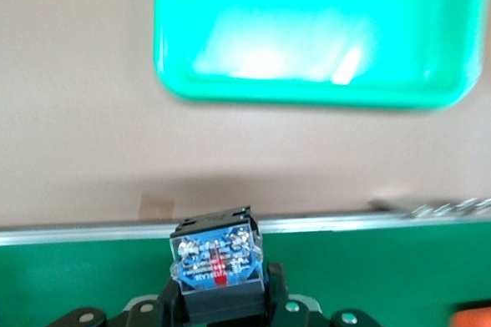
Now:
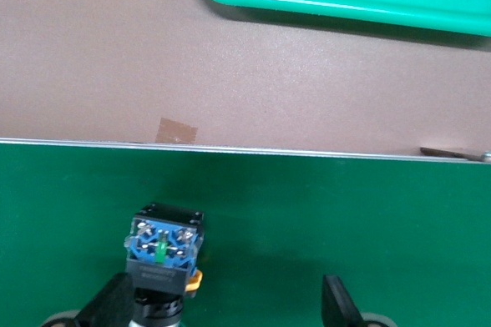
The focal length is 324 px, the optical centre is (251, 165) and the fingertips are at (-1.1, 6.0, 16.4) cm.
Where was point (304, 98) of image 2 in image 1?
[265, 167]
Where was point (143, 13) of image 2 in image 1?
[119, 105]
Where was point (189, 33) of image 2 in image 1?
[160, 120]
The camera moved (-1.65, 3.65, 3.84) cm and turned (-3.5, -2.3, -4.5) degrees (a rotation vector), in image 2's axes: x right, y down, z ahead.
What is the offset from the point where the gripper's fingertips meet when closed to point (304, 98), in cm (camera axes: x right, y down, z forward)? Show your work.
Match in image 1: (265, 167)
Lens distortion: small
Corrected for the turn = (265, 167) rotated by (3.5, 2.3, 4.5) degrees = (279, 149)
Shift in y = 149 - 98 = 51 px
Pixels from centre = 149 - 165 = -16 px
Depth = (focal length · move down - pixels from centre · move ahead) / shift = (324 · 3.65 - (-16) · 3.84) / 51 = (1182.6 - (-61.44)) / 51 = 1244.04 / 51 = 24.4 cm
Right of the camera = (x - centre x) · depth / focal length = (304 - 251) · 24.4 / 324 = 4.0 cm
Down from the camera = (y - centre y) · depth / focal length = (98 - 165) · 24.4 / 324 = -5.0 cm
Offset = (right, down, depth) - fingertips = (4.0, -5.0, 24.4) - (-1.1, 6.0, 16.4) = (5.1, -11.0, 8.0) cm
Between the fingers? no
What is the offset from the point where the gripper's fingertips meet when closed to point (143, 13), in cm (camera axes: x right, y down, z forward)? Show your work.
Match in image 1: (119, 105)
Lens distortion: small
Corrected for the turn = (119, 105) rotated by (3.5, 2.3, 4.5) degrees = (138, 76)
Shift in y = 76 - 13 = 63 px
Pixels from centre = 76 - 165 = -89 px
Depth = (focal length · move down - pixels from centre · move ahead) / shift = (324 · 3.65 - (-89) · 3.84) / 63 = (1182.6 - (-341.76)) / 63 = 1524.36 / 63 = 24.2 cm
Right of the camera ≈ -8.2 cm
Down from the camera ≈ -11.4 cm
Offset = (right, down, depth) - fingertips = (-8.2, -11.4, 24.2) - (-1.1, 6.0, 16.4) = (-7.1, -17.4, 7.8) cm
Between the fingers? no
